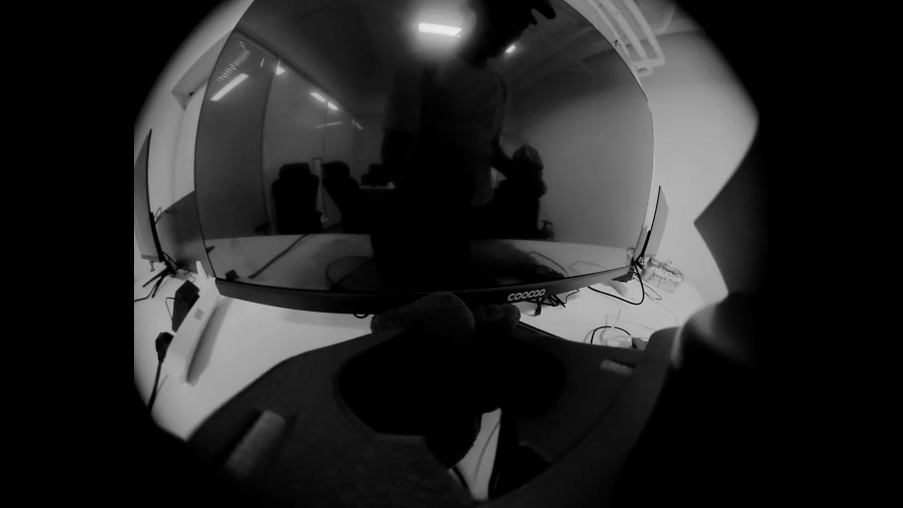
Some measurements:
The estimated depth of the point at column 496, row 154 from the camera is 2.8 in.
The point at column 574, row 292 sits 12.6 in from the camera.
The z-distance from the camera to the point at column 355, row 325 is 7.1 in.
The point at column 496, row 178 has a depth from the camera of 3.0 in.
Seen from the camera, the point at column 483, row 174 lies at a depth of 2.9 in.
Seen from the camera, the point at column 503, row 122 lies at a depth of 2.5 in.
